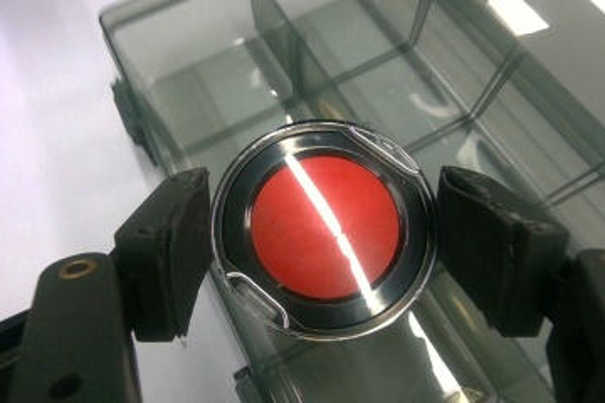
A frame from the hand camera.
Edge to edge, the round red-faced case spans 55 mm.
